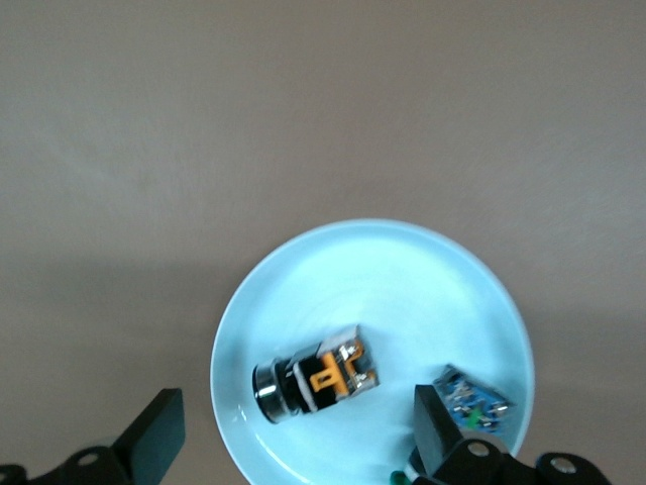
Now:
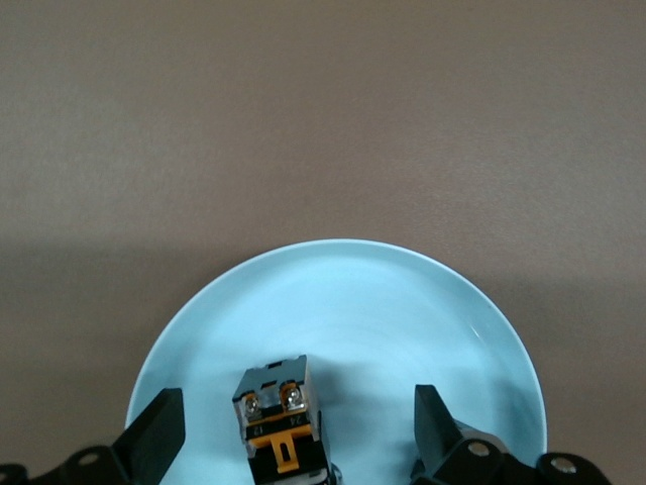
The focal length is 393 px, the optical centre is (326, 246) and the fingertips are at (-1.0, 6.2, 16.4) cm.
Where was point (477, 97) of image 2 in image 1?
[481, 106]
